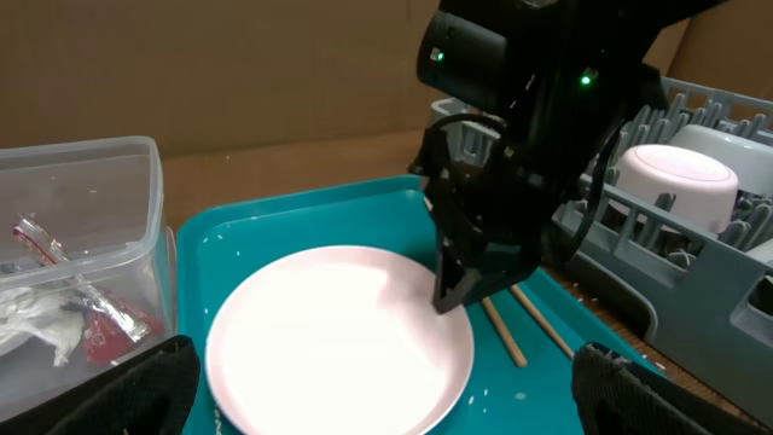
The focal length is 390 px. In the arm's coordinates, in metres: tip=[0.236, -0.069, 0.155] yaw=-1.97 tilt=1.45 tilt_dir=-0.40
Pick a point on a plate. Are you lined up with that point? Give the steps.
Plate: pixel (339, 360)
Where the gripper would land, going straight down: below the image
Gap right in the image ~ -0.024 m
Gap up in the image ~ 0.118 m
Image right, in the arm's axes = (cos(yaw), sin(yaw)) = (cos(-1.97), sin(-1.97)) = (-0.389, -0.921)
Image up, in the arm's axes = (-sin(yaw), cos(yaw)) = (0.921, -0.389)
Move = gap right * image right + gap up * image up = -0.024 * (-0.389, -0.921) + 0.118 * (0.921, -0.389) = (0.118, -0.024) m
Target = tip + move = (0.236, -0.069) + (0.118, -0.024) = (0.354, -0.093) m
Distance to move = sqrt(0.118**2 + (-0.024)**2) = 0.120 m
Lined up (within 0.02 m)? 0.120 >= 0.02, so no
